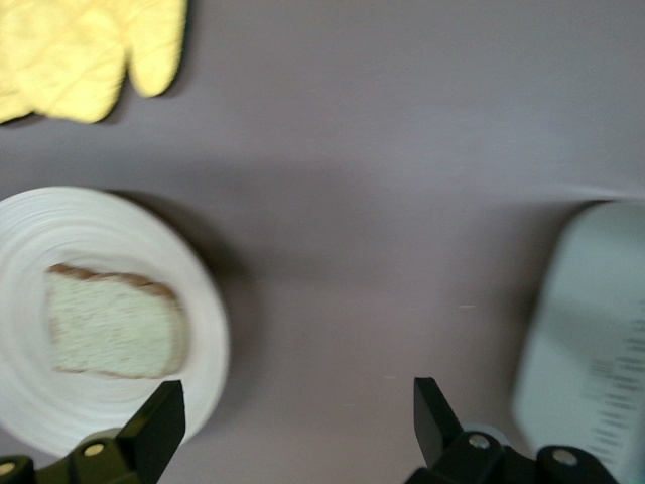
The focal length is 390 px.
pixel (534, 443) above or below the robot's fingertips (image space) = below
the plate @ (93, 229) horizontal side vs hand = left
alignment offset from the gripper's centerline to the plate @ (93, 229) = 22.1 cm to the left, then 4.7 cm up
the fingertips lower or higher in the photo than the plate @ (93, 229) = lower
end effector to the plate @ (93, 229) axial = 23.7 cm
